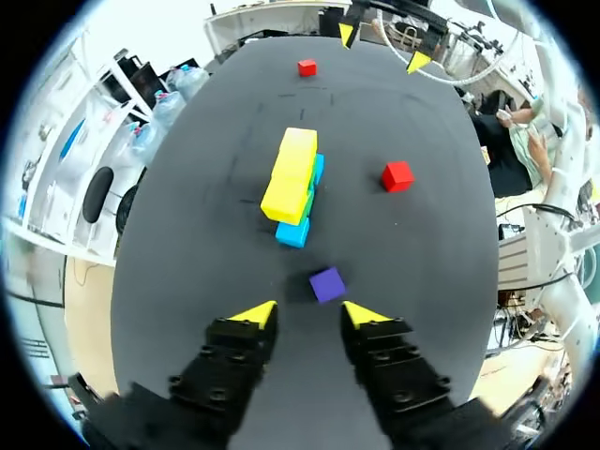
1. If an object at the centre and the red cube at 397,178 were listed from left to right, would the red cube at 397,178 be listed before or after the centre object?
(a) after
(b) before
(a)
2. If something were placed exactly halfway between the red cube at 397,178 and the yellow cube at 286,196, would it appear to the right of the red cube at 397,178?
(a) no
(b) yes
(a)
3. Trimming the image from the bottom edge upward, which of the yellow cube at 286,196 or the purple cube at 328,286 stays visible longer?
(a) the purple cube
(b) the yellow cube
(b)
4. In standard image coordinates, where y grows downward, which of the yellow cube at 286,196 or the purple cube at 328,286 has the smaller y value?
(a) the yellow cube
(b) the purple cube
(a)
